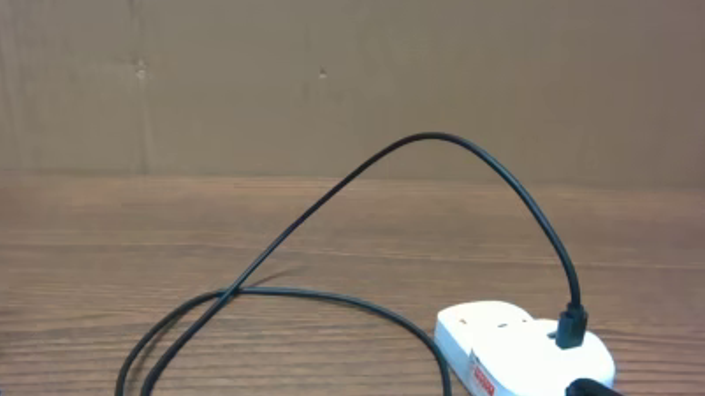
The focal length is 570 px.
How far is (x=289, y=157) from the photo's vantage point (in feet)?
2.04

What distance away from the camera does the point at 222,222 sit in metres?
0.53

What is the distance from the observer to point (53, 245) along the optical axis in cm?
47.0

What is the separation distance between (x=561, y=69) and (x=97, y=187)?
49.4 cm

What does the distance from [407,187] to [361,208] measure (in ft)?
0.25

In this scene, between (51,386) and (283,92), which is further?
(283,92)

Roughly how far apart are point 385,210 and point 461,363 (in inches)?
9.25

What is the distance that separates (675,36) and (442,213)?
287mm

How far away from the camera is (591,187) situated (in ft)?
2.11

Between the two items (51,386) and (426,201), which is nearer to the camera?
(51,386)

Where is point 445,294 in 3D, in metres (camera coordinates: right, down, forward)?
(0.069, 0.073, 0.444)

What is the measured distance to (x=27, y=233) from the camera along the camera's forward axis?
0.49 metres

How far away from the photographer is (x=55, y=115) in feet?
1.93

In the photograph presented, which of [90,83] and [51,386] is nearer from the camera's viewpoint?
[51,386]

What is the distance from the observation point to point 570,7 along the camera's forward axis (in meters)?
0.57

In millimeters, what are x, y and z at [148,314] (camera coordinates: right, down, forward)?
(-147, 84, 398)

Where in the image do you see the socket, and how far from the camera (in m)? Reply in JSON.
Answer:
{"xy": [501, 366], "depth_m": 0.305}

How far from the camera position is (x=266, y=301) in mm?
421
